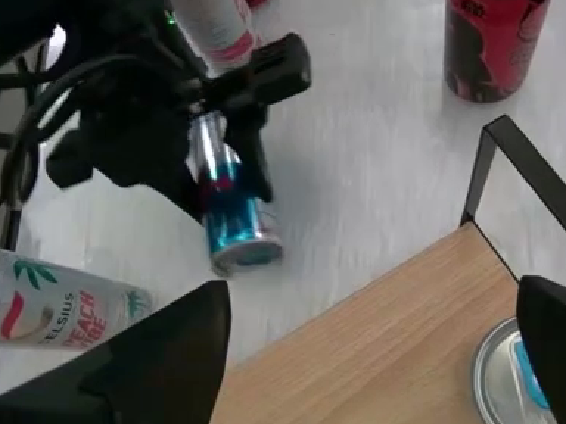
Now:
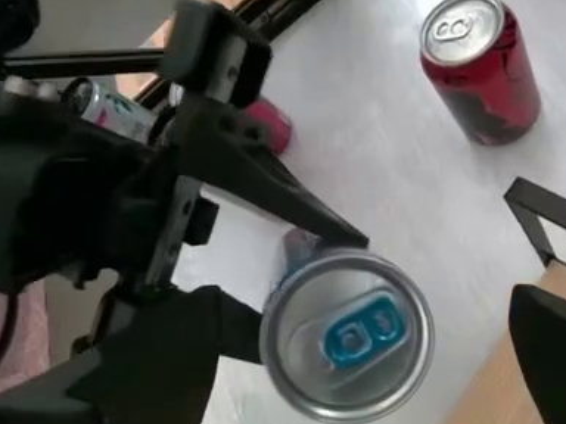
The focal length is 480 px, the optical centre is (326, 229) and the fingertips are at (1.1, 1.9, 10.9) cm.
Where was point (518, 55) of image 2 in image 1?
[539, 14]
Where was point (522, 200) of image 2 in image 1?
[499, 137]
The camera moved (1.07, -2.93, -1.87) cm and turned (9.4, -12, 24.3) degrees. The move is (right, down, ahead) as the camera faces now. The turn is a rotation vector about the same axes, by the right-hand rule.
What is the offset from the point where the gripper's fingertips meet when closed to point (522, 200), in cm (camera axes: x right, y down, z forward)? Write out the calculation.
Match in image 1: (499, 137)
Lens distortion: small
Corrected for the turn = (499, 137) rotated by (-9.4, 12, -24.3) degrees = (571, 122)
Shift in y = 122 - 200 = -78 px
Pixels from centre = 122 - 229 = -107 px
Depth = (focal length * move down - pixels from centre * move ahead) / shift = (480 * (-2.93) - (-107) * (-1.87)) / (-78) = (-1406.4 - 200.09) / (-78) = -1606.49 / (-78) = 20.6 cm
Right of the camera = (x - centre x) * depth / focal length = (522 - 326) * 20.6 / 480 = 8.4 cm
Down from the camera = (y - centre y) * depth / focal length = (200 - 229) * 20.6 / 480 = -1.2 cm
Offset = (right, down, depth) - fingertips = (8.4, -1.2, 20.6) - (1.1, 1.9, 10.9) = (7.3, -3.1, 9.7) cm
If I closed now, would that point be between the fingertips? no
